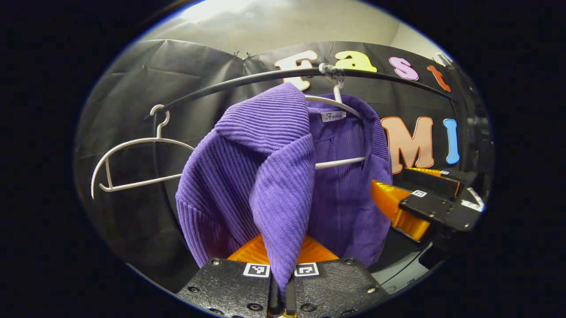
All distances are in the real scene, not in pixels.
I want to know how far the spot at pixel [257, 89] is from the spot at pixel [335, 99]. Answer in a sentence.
The distance is about 73.2 cm.
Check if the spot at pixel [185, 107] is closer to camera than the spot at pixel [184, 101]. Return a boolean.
false
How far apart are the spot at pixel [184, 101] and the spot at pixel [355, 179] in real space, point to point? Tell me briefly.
Around 35.1 cm, point to point.
